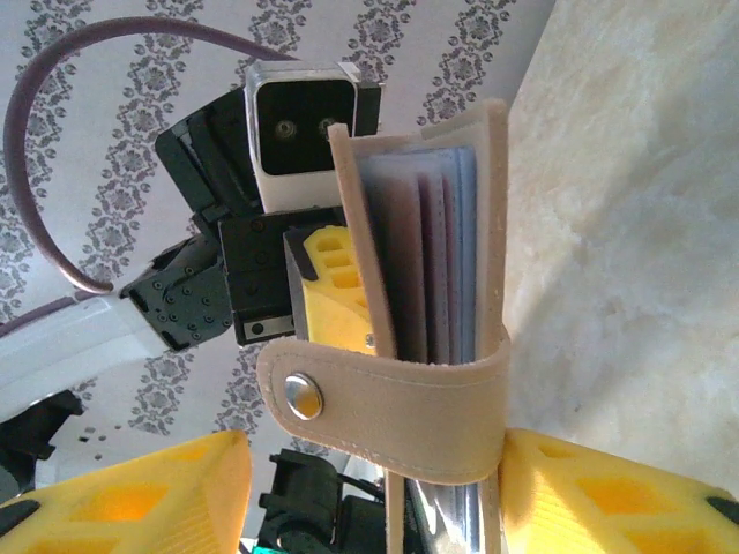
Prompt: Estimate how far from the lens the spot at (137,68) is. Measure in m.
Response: 0.624 m

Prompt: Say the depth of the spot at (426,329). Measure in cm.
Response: 9.0 cm

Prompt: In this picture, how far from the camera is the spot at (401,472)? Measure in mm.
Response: 80 mm

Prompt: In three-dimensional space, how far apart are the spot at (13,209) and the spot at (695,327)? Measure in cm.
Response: 81.5 cm

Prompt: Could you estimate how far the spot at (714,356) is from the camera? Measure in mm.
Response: 211 mm

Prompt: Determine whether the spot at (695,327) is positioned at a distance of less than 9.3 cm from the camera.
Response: No

